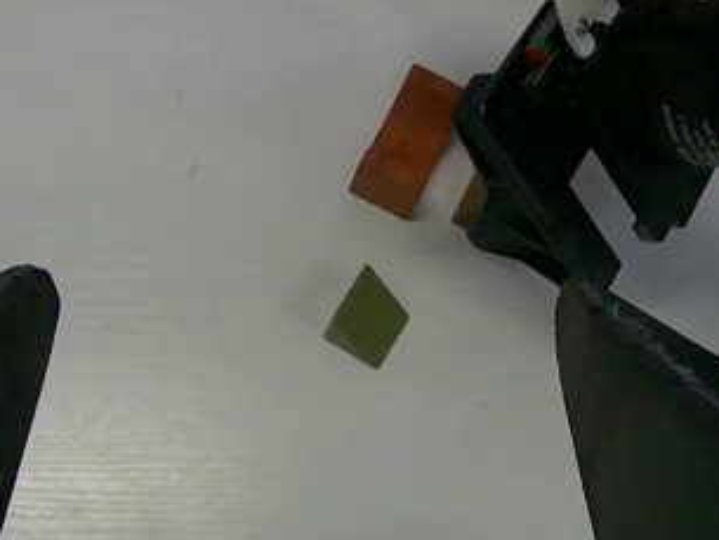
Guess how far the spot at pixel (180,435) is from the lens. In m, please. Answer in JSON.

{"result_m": 0.376}

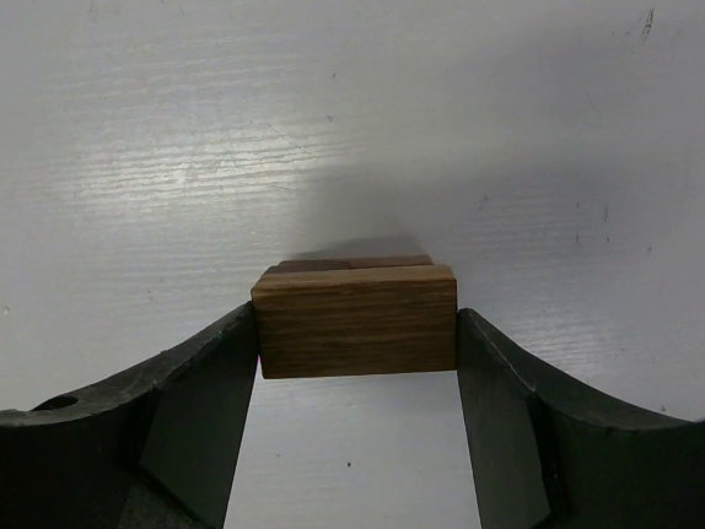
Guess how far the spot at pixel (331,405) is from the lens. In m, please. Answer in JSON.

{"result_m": 0.206}

